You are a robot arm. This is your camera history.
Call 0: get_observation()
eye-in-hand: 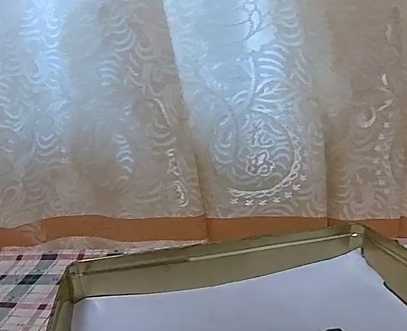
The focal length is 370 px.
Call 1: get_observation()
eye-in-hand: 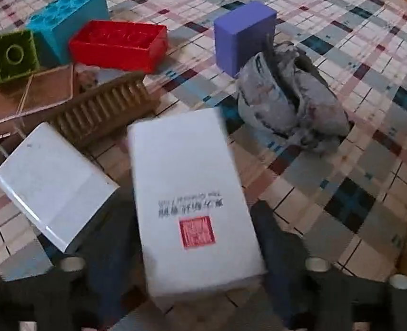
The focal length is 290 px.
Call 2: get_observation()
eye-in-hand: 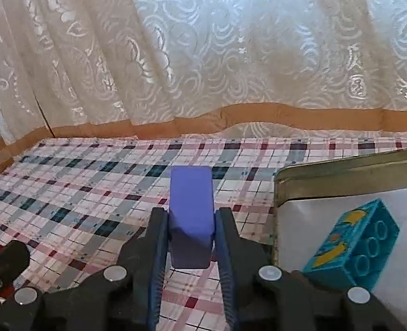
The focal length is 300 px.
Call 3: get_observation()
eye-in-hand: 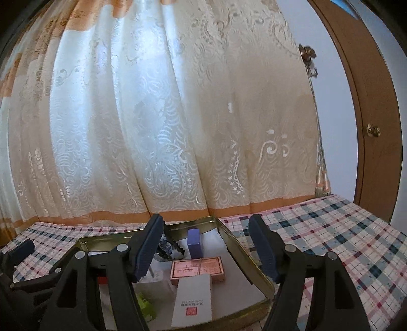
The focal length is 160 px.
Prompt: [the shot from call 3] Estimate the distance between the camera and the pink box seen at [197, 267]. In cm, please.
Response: 19.3 cm

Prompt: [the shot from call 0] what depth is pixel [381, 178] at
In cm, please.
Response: 41.5 cm

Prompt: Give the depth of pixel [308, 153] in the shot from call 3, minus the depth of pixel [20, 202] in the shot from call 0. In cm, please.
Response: -10.9 cm

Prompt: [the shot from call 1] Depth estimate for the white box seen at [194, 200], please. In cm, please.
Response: 10.6 cm

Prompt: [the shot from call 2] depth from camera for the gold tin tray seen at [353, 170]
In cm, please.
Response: 23.0 cm

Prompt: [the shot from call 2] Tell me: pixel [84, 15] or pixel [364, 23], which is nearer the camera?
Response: pixel [364, 23]

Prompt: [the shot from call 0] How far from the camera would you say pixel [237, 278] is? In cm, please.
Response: 33.2 cm

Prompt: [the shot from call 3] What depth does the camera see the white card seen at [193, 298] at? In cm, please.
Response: 13.2 cm

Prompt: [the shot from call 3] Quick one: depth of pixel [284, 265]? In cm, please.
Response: 6.2 cm

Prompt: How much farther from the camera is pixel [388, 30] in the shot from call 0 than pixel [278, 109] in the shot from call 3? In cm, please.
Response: 7.4 cm

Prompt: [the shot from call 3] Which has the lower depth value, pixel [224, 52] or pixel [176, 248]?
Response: pixel [176, 248]

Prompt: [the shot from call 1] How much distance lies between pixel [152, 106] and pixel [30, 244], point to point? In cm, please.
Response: 9.6 cm

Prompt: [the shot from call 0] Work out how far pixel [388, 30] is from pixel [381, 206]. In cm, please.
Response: 21.1 cm

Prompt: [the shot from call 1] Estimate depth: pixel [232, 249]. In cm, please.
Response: 9.7 cm

